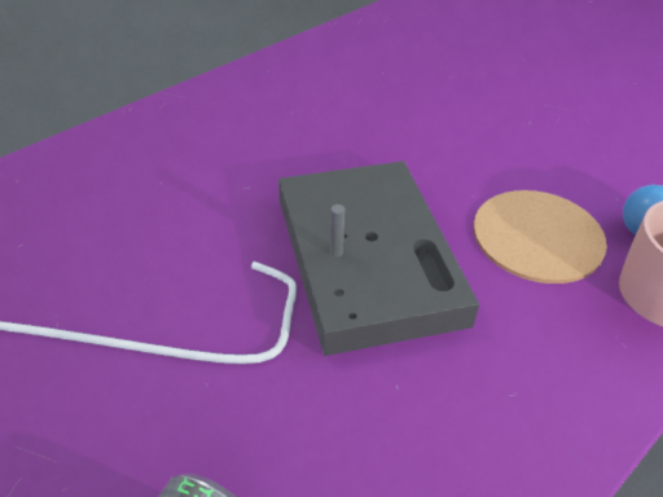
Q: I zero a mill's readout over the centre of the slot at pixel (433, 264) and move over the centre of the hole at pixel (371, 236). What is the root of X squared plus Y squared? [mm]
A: 50
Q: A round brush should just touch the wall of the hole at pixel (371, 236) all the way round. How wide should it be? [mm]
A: 10
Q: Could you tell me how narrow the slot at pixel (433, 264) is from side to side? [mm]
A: 17
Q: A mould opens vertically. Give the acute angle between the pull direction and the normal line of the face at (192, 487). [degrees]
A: 14
